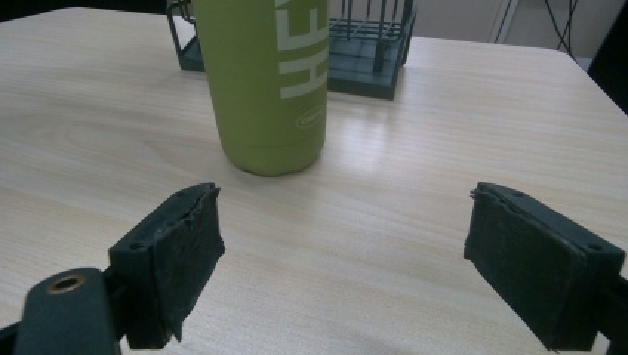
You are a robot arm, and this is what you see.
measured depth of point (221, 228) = 6.7 inches
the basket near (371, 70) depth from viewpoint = 11.7 inches
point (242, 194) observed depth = 7.5 inches
